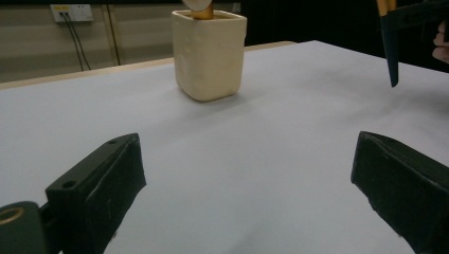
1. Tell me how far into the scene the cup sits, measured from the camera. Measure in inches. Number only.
10.8
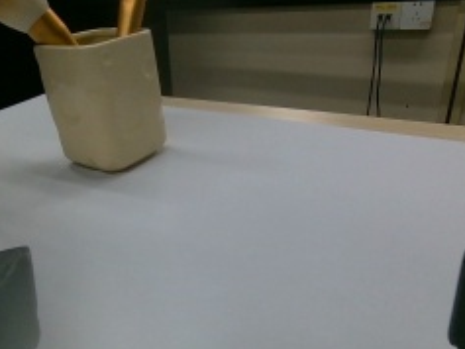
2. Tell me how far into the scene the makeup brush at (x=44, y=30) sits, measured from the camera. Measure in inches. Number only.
13.6
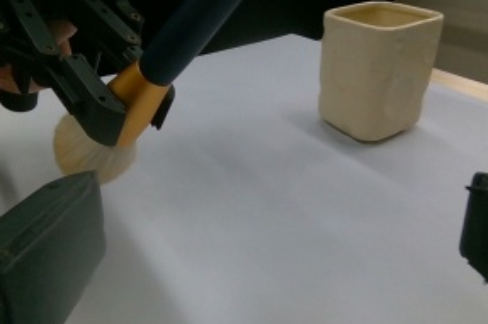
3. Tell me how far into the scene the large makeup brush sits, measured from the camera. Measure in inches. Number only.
6.1
